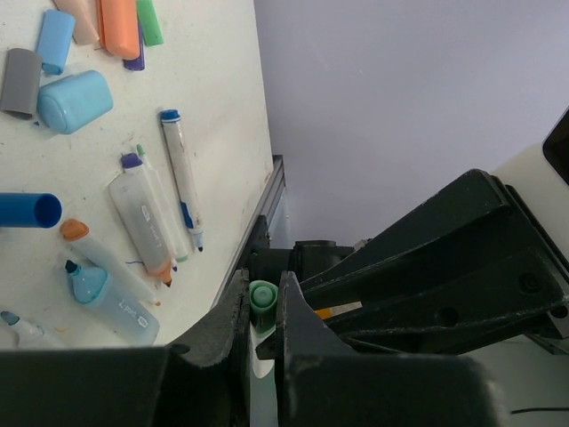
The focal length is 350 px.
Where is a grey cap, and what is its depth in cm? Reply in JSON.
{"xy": [20, 82], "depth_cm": 15.5}
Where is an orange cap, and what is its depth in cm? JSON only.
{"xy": [118, 25], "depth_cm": 20.7}
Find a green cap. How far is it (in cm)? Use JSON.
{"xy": [262, 301], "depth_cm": 12.0}
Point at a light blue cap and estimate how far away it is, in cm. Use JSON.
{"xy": [55, 40], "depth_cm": 17.2}
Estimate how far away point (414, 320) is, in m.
0.145
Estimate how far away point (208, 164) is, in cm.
37.7
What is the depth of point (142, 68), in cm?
24.1
